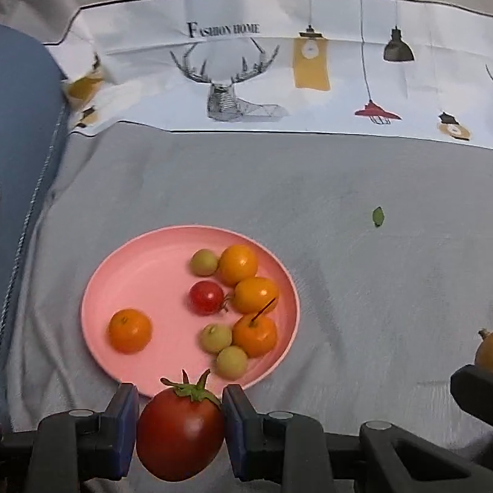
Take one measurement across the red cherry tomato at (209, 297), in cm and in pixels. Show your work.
Actual span ≈ 3.5 cm
Opposite edges: (187, 297), (225, 297)
Span in the image = 225 - 187 = 38 px
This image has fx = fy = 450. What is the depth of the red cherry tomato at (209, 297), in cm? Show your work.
Depth = focal length × actual span / span in the image = 450 × 3.5 / 38 = 41.4 cm
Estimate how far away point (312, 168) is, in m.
0.563
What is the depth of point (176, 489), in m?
0.327
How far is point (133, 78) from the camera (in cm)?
70.9
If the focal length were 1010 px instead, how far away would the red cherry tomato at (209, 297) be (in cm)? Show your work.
Depth = focal length × actual span / span in the image = 1010 × 3.5 / 38 = 93.0 cm
